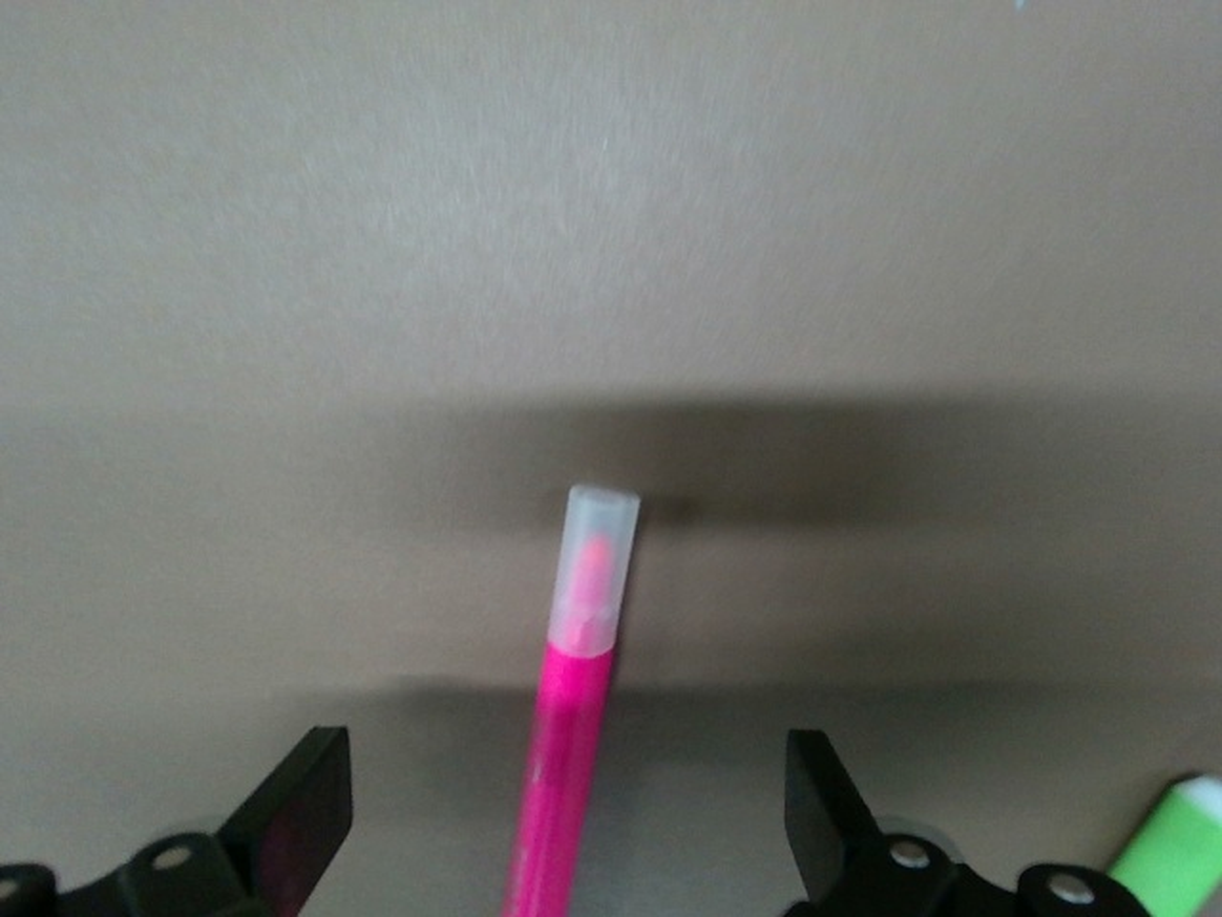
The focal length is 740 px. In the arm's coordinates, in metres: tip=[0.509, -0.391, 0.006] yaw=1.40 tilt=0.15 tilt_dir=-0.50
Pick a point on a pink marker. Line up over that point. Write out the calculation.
Pink marker: at (568, 763)
Where the gripper would land: (571, 741)
Gap right in the picture ≈ -0.001 m
Gap up in the picture ≈ -0.006 m
Picture right, in the arm's axes = (cos(yaw), sin(yaw)) = (cos(1.40), sin(1.40)) = (0.170, 0.985)
Picture up, in the arm's axes = (-sin(yaw), cos(yaw)) = (-0.985, 0.170)
Move = gap right × picture right + gap up × picture up = -0.001 × (0.170, 0.985) + (-0.006) × (-0.985, 0.170) = (0.006, -0.002) m
Goal = tip + move = (0.509, -0.391) + (0.006, -0.002) = (0.515, -0.393) m
Length of the move = √(0.006² + (-0.002)²) = 0.006 m
Lined up to begin with (within 0.02 m)? 0.006 < 0.02, so yes
